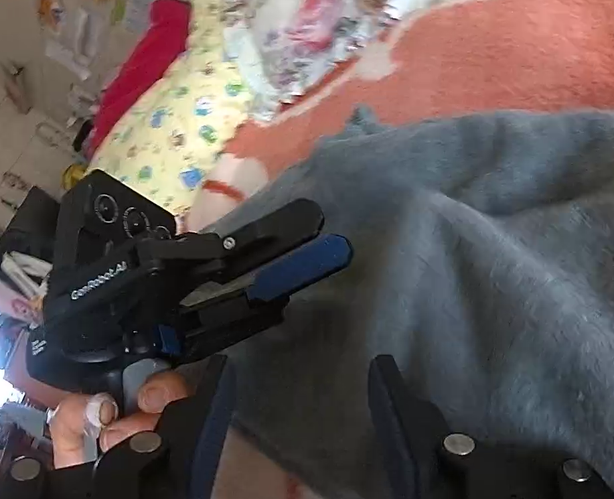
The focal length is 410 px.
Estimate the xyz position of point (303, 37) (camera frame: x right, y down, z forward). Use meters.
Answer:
(-0.003, -0.258, 0.454)

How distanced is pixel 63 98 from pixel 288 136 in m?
2.078

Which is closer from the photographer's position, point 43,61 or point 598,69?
point 598,69

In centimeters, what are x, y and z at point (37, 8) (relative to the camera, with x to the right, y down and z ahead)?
(-110.9, -101.2, 122.2)

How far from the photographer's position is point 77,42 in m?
1.376

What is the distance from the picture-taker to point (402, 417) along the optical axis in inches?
3.30

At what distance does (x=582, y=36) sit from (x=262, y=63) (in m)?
0.435

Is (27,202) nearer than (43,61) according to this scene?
No

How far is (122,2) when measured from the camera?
109.1cm

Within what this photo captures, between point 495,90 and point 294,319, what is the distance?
0.178m

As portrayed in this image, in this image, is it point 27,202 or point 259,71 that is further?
point 27,202

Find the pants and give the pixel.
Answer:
(604, 286)

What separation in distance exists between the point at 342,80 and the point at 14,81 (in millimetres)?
2389

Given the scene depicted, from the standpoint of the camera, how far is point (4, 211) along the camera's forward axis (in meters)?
2.052

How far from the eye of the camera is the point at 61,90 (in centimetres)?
181.6

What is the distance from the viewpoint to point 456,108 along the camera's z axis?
23.9cm

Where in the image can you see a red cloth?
(148, 51)

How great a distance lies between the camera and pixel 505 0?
234 millimetres

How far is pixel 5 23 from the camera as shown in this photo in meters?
1.379
